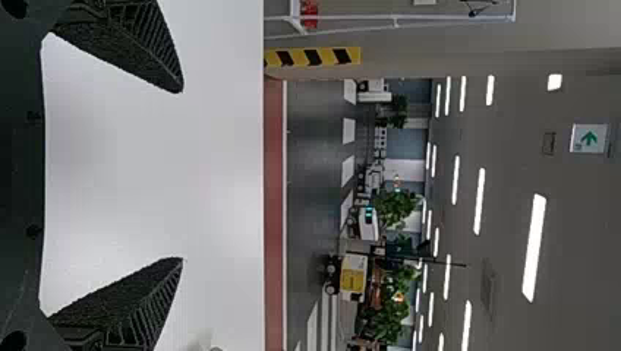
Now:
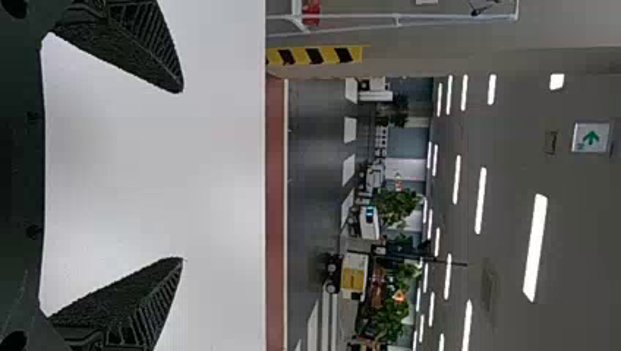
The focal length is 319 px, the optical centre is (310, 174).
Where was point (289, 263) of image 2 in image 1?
[288, 264]
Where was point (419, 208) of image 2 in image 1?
[418, 209]
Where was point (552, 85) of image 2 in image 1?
[550, 86]
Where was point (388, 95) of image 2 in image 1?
[387, 96]
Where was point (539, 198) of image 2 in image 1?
[538, 198]
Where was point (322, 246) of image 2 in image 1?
[322, 247]
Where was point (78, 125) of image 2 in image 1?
[78, 125]
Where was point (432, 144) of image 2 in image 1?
[431, 144]
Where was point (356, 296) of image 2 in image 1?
[356, 296]
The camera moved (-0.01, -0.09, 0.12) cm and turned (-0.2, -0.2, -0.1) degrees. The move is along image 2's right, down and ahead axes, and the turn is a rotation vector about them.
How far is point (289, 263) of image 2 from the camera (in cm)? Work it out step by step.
Same point in image 1: (288, 264)
Lens distortion: small
Corrected for the turn = (288, 264) rotated by (0.2, 0.2, 0.1) degrees = (289, 263)
Shift in x = 289 - 289 = 0 px, too small to triangulate
Depth by eye ≈ 353.5 cm
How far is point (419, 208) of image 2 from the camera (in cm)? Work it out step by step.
Same point in image 1: (418, 209)
Lens distortion: small
Corrected for the turn = (418, 209) rotated by (0.2, 0.2, 0.1) degrees = (419, 208)
Shift in x = 419 - 419 = 0 px, too small to triangulate
Depth by eye ≈ 957.3 cm
